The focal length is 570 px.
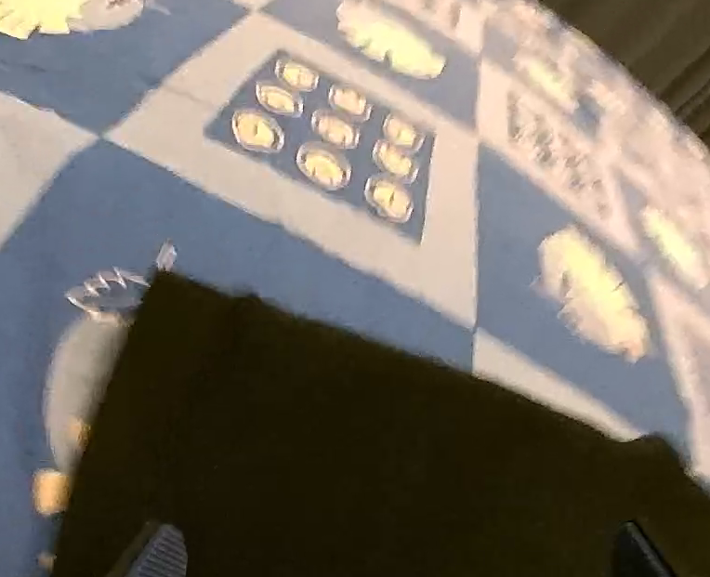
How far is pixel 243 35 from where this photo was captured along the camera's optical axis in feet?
1.315

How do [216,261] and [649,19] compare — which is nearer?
[216,261]

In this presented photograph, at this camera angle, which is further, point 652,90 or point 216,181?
point 652,90

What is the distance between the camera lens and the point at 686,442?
0.369 meters

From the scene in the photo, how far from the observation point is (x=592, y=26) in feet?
8.745

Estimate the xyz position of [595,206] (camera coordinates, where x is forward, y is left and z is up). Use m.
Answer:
(0.557, -0.252, 0.093)

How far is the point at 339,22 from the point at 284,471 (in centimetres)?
46.4

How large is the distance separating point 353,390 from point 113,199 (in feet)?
0.461

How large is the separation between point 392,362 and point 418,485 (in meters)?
0.050

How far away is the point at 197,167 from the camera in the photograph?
28.2cm

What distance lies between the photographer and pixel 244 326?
19.7 centimetres

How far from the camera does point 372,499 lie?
18.3cm

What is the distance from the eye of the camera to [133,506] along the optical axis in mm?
146

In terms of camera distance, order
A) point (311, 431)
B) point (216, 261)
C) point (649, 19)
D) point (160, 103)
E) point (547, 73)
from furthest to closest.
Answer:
1. point (649, 19)
2. point (547, 73)
3. point (160, 103)
4. point (216, 261)
5. point (311, 431)

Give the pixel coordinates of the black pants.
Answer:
(387, 529)

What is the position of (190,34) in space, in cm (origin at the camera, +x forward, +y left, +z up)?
(36.6, 11.9, 18.5)

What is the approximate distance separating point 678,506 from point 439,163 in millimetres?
291

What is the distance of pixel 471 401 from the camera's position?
0.228m
